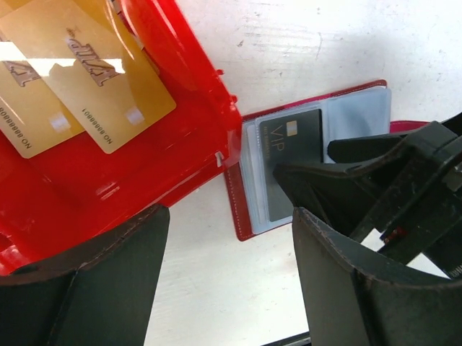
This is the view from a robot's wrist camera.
(1) If the camera photo were rotated 180 degrees, which side of the gold credit card at (71, 37) would the dark credit card at (291, 132) appear on: right or left?
A. left
B. right
Solution: A. left
(2) Is pulling the gold credit card at (71, 37) to the right in the photo a way to move it away from the dark credit card at (291, 132)?
A. no
B. yes
Solution: A. no
(3) If objects were handed over in order from the top of the image to the bottom, which of the dark credit card at (291, 132) or the gold credit card at (71, 37) would be handed over last?
A. the gold credit card
B. the dark credit card
Solution: B. the dark credit card
